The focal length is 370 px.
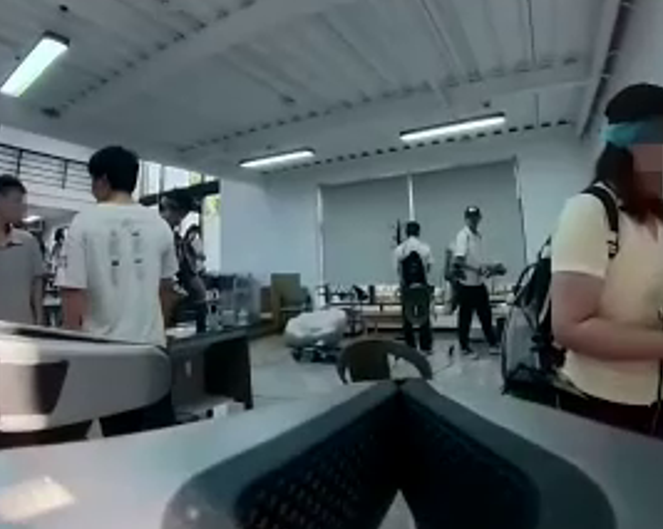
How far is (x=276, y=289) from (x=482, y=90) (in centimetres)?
375.3

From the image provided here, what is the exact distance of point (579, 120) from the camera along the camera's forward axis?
11.961 ft

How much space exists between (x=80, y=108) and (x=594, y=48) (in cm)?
501.7

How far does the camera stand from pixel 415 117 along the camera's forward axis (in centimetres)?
379.4

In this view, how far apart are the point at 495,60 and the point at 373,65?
3.833 ft

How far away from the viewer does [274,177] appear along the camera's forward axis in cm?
519.8

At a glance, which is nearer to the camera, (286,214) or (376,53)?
(376,53)

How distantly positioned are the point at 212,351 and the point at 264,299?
2937mm

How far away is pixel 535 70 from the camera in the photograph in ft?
9.75

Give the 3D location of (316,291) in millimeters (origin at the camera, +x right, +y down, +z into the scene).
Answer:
(-210, 380, 5296)

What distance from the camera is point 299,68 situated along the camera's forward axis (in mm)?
3165

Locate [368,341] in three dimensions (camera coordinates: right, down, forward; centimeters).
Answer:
(21.4, 46.3, 225.0)

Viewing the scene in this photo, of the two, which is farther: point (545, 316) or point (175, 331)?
point (175, 331)

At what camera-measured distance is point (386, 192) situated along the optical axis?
486.7 cm

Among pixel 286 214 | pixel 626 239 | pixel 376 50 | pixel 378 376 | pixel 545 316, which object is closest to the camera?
pixel 626 239

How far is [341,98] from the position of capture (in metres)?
3.82

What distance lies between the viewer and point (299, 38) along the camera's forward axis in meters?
2.68

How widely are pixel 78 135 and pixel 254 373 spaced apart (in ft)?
11.11

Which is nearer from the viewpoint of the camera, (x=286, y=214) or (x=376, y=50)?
(x=376, y=50)

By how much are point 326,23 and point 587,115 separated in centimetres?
313.0

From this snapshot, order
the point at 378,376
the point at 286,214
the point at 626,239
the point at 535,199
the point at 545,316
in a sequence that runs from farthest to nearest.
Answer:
the point at 286,214 > the point at 535,199 > the point at 378,376 > the point at 545,316 > the point at 626,239

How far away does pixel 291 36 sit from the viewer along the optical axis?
264.9 cm

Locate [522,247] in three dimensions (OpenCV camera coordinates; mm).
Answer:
(2427, -168, 4388)
